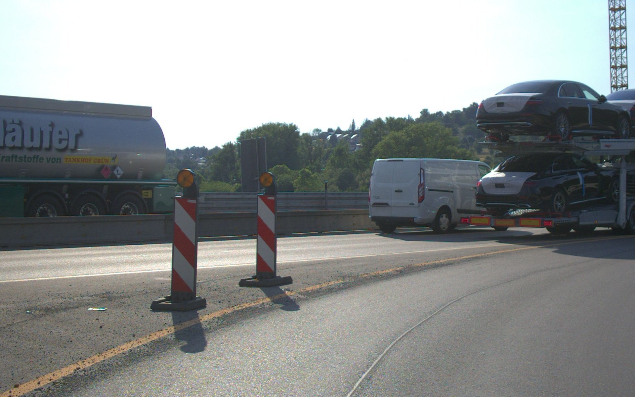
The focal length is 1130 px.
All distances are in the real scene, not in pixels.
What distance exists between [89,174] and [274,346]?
66.5 feet

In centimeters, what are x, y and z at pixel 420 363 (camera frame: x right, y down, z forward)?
(84, 135, 911)

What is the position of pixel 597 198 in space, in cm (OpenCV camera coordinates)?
(715, 9, 2877)

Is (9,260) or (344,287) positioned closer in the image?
(344,287)

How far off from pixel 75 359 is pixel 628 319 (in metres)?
6.04

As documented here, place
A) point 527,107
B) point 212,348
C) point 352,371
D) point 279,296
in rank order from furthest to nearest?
point 527,107, point 279,296, point 212,348, point 352,371

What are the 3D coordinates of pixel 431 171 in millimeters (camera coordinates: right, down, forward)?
(2961, -590, 28864)

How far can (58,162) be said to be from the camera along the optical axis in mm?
28279

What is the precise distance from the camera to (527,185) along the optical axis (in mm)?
26275

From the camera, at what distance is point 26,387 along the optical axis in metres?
7.80

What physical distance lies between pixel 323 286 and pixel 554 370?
21.7ft

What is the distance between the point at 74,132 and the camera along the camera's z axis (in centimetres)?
2881

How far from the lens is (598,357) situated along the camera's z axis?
965cm

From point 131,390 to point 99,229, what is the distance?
16.6 metres

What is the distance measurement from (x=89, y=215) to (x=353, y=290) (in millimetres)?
15647

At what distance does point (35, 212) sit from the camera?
2778 centimetres

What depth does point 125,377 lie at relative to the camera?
8340 millimetres

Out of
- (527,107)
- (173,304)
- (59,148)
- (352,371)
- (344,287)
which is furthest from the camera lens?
(59,148)

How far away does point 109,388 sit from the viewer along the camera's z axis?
7.84 meters

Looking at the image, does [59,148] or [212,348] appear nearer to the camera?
[212,348]

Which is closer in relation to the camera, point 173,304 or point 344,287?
point 173,304

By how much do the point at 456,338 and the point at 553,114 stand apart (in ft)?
53.4

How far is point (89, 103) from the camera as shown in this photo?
2963 centimetres
